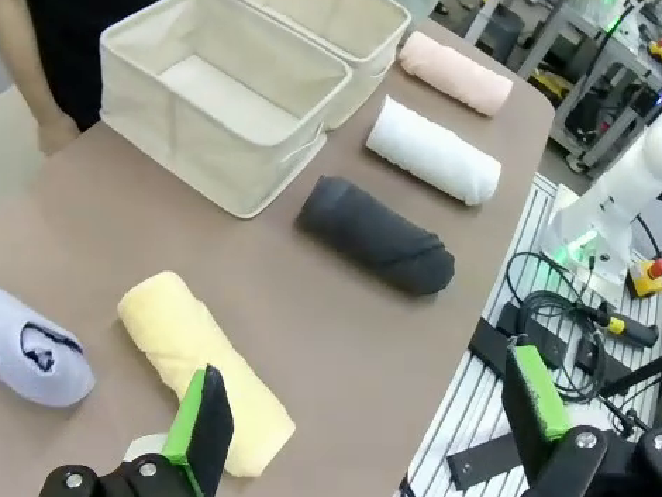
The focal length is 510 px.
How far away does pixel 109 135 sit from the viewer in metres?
0.328

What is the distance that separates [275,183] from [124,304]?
124 millimetres

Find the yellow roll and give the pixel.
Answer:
[180,325]

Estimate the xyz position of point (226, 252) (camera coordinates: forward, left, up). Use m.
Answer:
(0.306, 0.064, -0.003)

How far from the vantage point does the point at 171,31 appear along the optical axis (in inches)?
13.01

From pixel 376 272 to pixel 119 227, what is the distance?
16.4 centimetres

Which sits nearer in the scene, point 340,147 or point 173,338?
point 173,338

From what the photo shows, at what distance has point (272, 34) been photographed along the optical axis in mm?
328

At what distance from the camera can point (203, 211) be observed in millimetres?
319

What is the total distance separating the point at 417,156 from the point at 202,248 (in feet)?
0.567

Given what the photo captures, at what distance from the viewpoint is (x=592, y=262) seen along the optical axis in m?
0.405

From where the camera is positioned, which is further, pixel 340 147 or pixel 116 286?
pixel 340 147

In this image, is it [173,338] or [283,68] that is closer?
[173,338]

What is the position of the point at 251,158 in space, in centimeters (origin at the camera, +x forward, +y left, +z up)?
(28.9, 4.6, 5.2)

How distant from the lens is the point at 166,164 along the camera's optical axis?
1.071ft

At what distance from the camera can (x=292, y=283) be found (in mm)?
306

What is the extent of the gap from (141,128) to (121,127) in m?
0.022

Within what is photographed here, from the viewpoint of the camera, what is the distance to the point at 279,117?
36.8 cm
